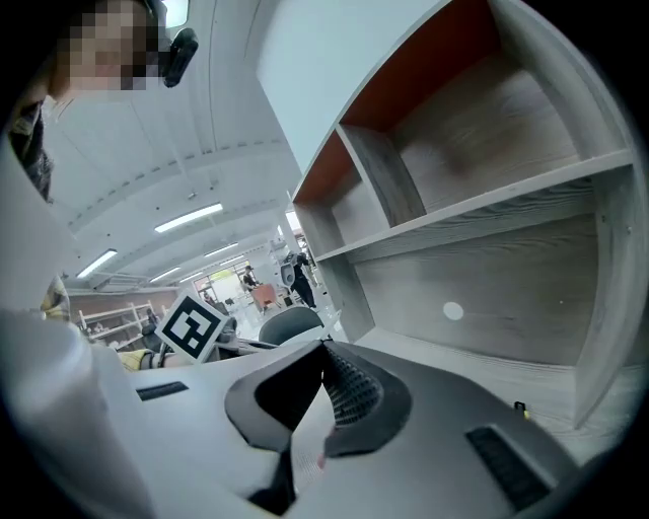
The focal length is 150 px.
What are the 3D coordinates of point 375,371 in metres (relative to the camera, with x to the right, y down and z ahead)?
(0.025, 0.052, 0.063)

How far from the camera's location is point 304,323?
1.001 metres

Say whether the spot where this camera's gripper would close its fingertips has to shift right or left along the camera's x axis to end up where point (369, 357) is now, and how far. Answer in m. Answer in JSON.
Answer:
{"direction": "right", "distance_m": 0.033}

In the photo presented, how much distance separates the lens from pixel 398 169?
251 millimetres

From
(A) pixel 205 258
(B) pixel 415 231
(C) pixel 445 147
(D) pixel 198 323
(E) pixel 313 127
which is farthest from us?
(A) pixel 205 258

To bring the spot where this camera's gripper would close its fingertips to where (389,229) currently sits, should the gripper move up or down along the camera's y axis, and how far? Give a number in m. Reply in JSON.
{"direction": "up", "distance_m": 0.105}

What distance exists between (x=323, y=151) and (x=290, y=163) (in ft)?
8.989

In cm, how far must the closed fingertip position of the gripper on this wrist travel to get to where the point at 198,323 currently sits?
13.5

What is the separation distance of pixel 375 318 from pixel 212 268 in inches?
168.71

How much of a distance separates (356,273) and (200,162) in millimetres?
2360

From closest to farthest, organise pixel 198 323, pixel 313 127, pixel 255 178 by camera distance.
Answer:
pixel 198 323
pixel 313 127
pixel 255 178

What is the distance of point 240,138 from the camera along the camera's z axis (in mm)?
1501

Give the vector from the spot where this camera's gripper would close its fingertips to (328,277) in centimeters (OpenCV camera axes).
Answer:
(1.8, -0.9, 39.6)

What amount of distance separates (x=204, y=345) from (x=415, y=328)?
1.633ft

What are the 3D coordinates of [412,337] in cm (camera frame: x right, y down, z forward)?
(27.6, 23.1, 41.8)

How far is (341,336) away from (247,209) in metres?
3.678

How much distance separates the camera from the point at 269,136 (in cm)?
168.4

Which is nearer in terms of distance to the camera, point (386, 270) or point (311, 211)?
point (386, 270)

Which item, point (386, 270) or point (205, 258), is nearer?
point (386, 270)

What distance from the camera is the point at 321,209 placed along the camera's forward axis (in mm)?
524

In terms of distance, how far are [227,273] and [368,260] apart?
13.421 ft

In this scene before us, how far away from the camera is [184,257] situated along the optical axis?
325.8cm

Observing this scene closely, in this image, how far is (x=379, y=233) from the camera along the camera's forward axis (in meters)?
0.238

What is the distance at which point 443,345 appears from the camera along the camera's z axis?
323mm

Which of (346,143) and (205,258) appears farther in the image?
(205,258)

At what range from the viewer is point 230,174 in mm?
2035

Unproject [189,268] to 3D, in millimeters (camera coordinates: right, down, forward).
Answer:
(-3670, 110, 3332)
